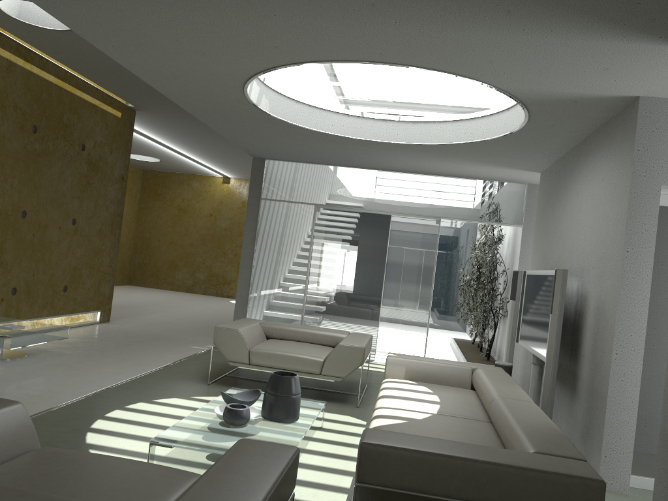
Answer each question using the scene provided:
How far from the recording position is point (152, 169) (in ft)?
53.2

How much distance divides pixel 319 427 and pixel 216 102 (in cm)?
313

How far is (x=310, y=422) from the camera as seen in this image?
4.01 metres

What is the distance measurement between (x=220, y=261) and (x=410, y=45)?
12.9m

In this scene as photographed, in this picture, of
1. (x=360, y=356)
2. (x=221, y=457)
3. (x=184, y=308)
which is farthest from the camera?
(x=184, y=308)

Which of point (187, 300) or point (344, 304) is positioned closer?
point (344, 304)

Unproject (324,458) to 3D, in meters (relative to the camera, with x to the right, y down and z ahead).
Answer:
(-0.06, 1.40, 3.90)

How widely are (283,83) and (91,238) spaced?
4164 mm

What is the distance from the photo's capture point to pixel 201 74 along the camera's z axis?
15.3 feet

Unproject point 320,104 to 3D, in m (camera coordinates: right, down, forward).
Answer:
(-0.14, -1.55, 6.16)

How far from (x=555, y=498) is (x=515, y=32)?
2.38m

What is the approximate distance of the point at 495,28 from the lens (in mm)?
3178

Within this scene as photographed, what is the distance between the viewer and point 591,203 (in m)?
4.83

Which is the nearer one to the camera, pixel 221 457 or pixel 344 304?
pixel 221 457

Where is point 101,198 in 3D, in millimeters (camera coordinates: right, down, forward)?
(-3339, -745, 8307)

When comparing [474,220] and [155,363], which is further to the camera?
[474,220]

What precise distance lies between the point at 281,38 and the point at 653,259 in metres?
2.98

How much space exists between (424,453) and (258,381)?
12.3 feet

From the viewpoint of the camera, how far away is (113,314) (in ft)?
32.1

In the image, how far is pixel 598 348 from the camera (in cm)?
423

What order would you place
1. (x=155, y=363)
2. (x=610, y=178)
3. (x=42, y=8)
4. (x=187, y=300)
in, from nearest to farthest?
(x=42, y=8), (x=610, y=178), (x=155, y=363), (x=187, y=300)

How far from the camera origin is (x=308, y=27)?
3.46 meters

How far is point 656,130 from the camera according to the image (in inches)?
156
